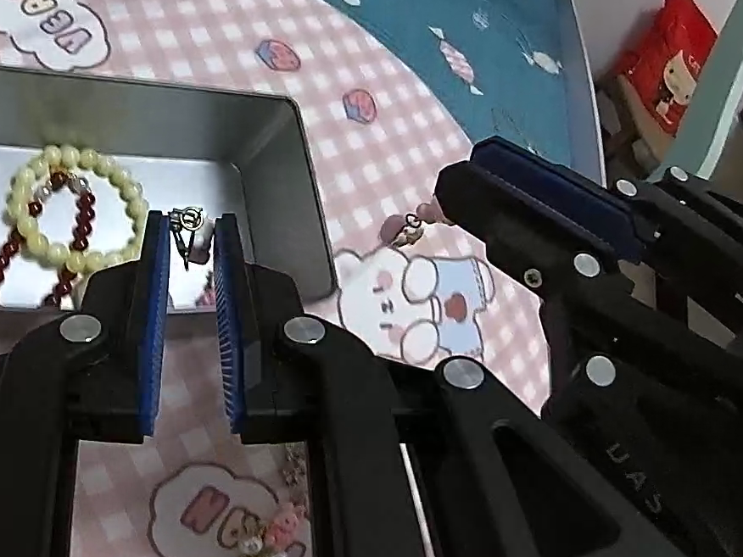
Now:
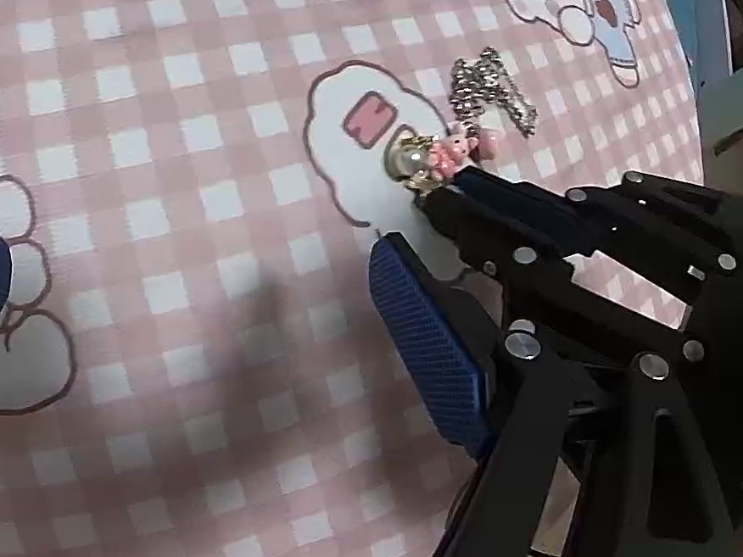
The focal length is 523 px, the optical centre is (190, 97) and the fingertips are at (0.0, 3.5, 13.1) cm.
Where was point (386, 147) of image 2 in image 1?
[219, 528]
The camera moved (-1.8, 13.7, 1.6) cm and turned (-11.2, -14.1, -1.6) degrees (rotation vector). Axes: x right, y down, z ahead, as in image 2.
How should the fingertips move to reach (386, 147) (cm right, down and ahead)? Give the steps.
Match in image 1: (219, 528)
Lens distortion: too large to triangulate
Estimated depth: about 18.1 cm
Right of the camera: about 7.2 cm
Down from the camera: about 1.8 cm
Offset = (right, down, depth) - fingertips = (7.2, 1.8, 18.1) - (0.0, 3.5, 13.1) = (7.2, -1.7, 5.0) cm
Between the fingers? no
